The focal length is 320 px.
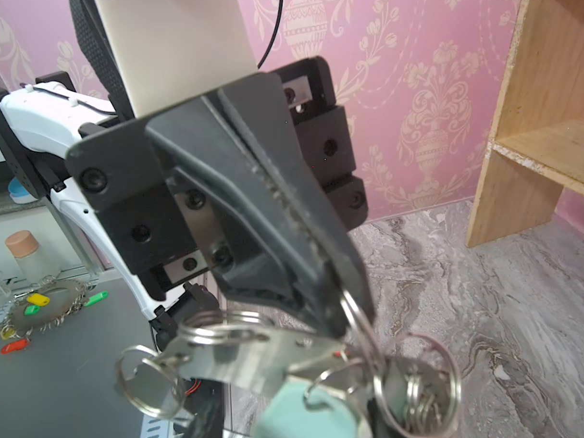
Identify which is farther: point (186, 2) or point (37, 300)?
point (37, 300)

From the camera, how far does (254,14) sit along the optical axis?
57.6 centimetres

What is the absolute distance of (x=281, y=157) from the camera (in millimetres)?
76

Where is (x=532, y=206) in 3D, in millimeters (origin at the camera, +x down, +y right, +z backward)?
(-21, 479, -647)

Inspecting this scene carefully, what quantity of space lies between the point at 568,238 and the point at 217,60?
2.567 feet

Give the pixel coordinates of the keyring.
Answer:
(251, 355)

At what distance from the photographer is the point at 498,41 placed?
674mm

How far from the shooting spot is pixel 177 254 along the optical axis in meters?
0.127

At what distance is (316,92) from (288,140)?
0.063 m

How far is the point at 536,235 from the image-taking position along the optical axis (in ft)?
2.168

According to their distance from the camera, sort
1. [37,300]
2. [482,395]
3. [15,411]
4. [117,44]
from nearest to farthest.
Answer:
[117,44] → [482,395] → [15,411] → [37,300]

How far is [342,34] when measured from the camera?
0.617 metres

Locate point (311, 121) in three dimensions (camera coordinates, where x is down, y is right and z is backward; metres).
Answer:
(-0.036, 0.008, -0.129)

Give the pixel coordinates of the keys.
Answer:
(304,433)

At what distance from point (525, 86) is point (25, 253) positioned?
99.3 cm

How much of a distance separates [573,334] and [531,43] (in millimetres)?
407

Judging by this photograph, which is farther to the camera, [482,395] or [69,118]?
[482,395]

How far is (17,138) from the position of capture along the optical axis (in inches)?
13.74

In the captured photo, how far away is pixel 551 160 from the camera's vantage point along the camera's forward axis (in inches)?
18.43
